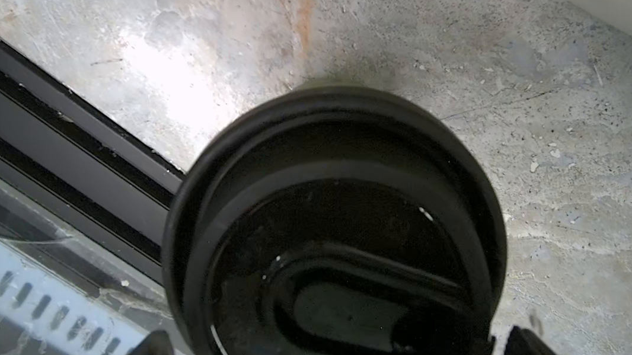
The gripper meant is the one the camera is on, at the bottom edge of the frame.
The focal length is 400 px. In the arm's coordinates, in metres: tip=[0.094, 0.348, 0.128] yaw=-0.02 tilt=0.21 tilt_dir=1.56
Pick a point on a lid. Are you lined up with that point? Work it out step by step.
Lid: pixel (331, 267)
Where the gripper would land: (334, 353)
Gap right in the image: about 0.000 m
Gap up in the image: about 0.021 m
Image right, in the arm's axes = (cos(yaw), sin(yaw)) = (cos(-0.02), sin(-0.02)) = (1.000, -0.020)
Image up, in the arm's axes = (-sin(yaw), cos(yaw)) = (0.020, 1.000)
Move = gap right * image right + gap up * image up = 0.000 * (1.000, -0.020) + 0.021 * (0.020, 1.000) = (0.000, 0.021) m
Goal = tip + move = (0.094, 0.348) + (0.000, 0.021) = (0.094, 0.369) m
Distance to move = sqrt(0.000^2 + 0.021^2) = 0.021 m
Lined up (within 0.02 m)? 0.021 >= 0.02, so no
